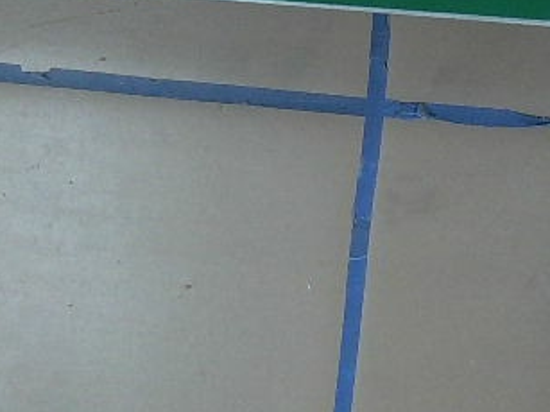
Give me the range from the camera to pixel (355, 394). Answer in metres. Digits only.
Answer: 0.483
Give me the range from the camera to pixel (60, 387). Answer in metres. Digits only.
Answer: 0.496
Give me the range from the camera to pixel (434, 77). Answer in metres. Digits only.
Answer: 0.439
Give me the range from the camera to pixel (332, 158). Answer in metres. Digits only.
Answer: 0.453
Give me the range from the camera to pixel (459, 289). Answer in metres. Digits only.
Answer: 0.464
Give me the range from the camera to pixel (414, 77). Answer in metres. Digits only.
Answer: 0.440
